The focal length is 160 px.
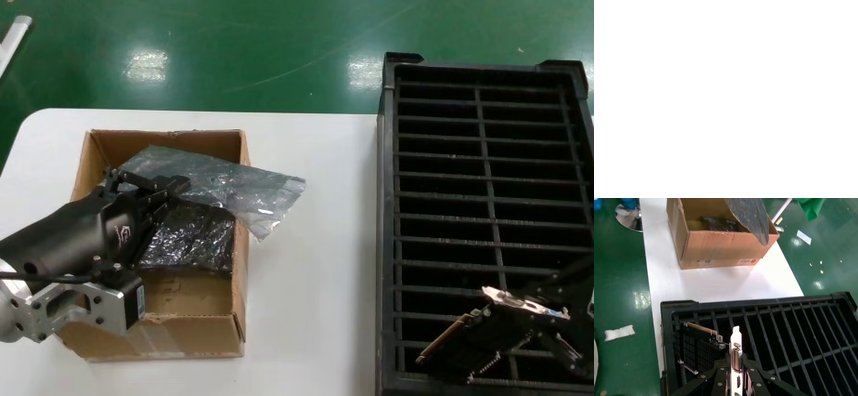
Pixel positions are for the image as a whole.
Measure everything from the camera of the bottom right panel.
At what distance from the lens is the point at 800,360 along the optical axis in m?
0.380

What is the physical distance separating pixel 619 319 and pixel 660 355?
0.807 meters

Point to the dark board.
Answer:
(697, 346)

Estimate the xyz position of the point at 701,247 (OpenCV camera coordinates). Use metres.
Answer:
(-0.074, -0.147, 0.468)

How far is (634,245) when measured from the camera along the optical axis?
51.03 inches

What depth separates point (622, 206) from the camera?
1.420 m

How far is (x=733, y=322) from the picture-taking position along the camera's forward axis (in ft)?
1.287

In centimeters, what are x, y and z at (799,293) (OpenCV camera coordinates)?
(30.2, -1.7, 67.2)

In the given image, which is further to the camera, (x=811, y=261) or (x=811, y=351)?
(x=811, y=261)

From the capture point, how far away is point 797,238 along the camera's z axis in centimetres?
234.2

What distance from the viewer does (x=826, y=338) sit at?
0.442m

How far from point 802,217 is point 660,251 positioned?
114.98 inches

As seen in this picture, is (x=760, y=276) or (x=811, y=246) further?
(x=811, y=246)

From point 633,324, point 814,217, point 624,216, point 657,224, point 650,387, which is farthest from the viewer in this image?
point 814,217

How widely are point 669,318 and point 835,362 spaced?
430mm

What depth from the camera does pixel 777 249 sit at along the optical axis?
2.532 feet

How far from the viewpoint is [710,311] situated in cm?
35.6

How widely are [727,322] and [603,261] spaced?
3.989ft
